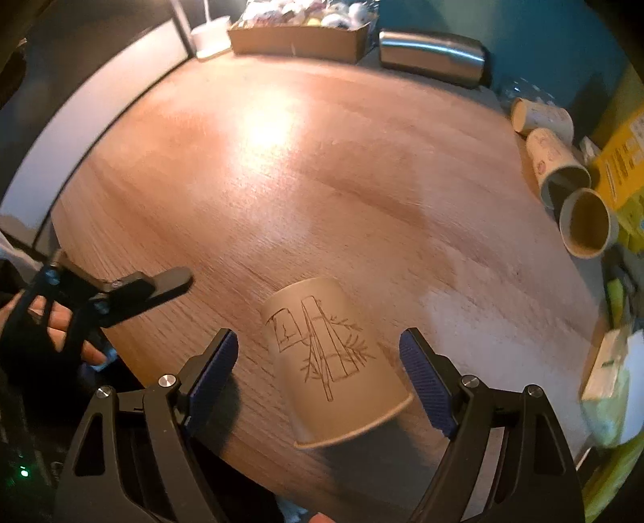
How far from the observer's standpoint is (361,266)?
0.19 metres

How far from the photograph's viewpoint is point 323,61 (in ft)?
0.98

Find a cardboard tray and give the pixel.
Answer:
(298,36)

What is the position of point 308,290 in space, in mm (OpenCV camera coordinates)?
(-6, 15, 137)

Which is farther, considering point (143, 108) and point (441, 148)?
point (143, 108)

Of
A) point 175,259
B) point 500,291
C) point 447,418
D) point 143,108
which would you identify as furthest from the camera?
point 143,108

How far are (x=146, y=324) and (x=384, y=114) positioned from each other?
33.7 centimetres

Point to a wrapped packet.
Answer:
(607, 381)

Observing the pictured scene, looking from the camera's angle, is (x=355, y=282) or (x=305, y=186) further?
(x=305, y=186)

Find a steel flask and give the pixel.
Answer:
(430,56)

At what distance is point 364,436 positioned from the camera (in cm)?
14.7

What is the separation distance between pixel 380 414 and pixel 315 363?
0.04 metres

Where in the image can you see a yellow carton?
(623, 160)

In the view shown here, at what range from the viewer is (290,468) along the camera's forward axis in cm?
14.1

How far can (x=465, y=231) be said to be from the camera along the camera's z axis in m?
0.19

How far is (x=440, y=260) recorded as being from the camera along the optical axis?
0.605 ft

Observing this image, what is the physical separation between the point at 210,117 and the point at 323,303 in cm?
29.6

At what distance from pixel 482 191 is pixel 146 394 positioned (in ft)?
0.95

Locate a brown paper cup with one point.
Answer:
[333,362]

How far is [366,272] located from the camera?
0.19 metres

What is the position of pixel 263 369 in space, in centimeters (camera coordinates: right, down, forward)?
(-4.2, 7.9, 16.9)

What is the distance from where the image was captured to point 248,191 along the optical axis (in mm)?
220

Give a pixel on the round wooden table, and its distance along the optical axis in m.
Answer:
[322, 169], 0.222 m
